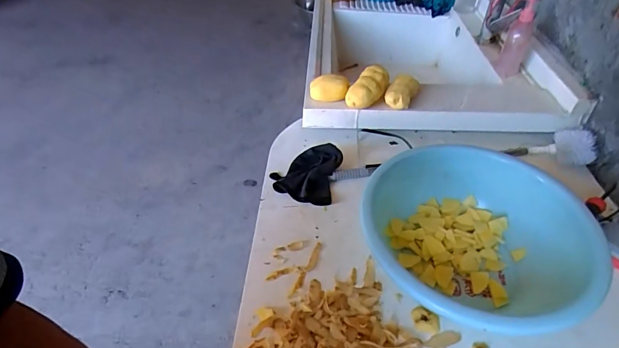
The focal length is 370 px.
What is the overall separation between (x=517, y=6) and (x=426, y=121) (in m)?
0.482

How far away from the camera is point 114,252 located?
163.0 centimetres

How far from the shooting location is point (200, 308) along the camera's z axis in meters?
1.427

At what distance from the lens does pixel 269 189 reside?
0.757 m

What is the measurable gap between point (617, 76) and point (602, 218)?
0.308m

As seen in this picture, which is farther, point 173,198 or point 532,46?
point 173,198

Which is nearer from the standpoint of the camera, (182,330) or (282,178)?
(282,178)

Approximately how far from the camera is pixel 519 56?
3.130ft

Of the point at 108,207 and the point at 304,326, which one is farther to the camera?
the point at 108,207

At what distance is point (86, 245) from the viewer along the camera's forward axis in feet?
5.501

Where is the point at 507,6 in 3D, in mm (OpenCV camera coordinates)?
(563, -475, 1046)

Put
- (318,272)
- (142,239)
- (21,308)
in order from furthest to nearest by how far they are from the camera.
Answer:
(142,239)
(318,272)
(21,308)

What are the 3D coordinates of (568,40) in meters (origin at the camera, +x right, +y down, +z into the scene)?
(0.624, -0.321, 0.887)

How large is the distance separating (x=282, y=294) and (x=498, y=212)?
16.46 inches

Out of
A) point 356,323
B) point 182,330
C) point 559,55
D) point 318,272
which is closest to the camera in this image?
point 356,323

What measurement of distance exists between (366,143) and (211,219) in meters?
1.094

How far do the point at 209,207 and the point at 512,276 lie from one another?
145.7 centimetres

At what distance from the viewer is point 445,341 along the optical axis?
52.8cm

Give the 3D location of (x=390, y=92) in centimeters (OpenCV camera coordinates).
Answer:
(17.6, -17.6, 79.8)

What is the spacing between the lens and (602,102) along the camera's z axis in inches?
30.20

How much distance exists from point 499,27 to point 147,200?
66.23 inches

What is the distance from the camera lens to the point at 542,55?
95.2 centimetres

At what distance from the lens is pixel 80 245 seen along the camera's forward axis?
168.2 centimetres
